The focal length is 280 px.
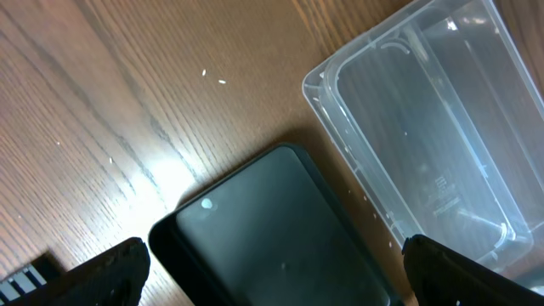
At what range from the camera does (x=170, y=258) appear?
0.33 m

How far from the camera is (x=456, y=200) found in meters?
0.33

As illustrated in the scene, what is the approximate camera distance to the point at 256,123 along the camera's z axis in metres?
0.31

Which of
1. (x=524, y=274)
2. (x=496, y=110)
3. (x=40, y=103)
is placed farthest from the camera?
(x=524, y=274)

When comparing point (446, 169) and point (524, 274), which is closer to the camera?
point (446, 169)

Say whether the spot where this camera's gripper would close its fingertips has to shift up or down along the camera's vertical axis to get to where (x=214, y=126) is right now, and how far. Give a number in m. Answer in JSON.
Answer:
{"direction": "up", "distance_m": 0.064}

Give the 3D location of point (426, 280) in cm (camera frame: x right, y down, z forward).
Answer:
(4.7, 3.9, 8.4)

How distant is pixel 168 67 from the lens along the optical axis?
0.29m

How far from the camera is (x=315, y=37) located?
0.973 ft

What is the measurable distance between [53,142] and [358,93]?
0.34 meters

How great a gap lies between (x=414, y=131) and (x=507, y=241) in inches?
7.45

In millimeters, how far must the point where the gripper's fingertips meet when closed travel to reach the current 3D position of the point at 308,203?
233

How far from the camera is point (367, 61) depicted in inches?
11.88

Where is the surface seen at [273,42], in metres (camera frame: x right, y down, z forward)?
(-0.001, -0.118, 0.295)

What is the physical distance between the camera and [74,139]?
0.30 metres

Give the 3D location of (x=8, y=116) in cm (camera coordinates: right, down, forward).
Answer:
(-28.6, -4.0, 29.4)

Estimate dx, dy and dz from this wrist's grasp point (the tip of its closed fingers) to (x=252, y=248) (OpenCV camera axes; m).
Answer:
(-0.026, 0.080, 0.234)

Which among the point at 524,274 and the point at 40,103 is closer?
the point at 40,103

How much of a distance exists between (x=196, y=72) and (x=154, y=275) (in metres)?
0.24

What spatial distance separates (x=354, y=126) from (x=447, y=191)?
0.14m

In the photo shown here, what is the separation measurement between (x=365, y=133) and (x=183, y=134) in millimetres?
204

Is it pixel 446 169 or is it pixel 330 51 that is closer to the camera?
pixel 330 51

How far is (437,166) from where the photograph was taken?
32.3 centimetres

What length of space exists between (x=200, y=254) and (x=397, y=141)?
266 millimetres

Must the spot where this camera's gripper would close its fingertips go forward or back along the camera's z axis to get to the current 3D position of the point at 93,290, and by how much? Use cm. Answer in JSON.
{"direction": "back", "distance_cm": 2.7}

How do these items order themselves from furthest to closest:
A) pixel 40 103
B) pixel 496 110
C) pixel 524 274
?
pixel 524 274
pixel 496 110
pixel 40 103

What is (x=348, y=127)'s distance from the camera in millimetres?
312
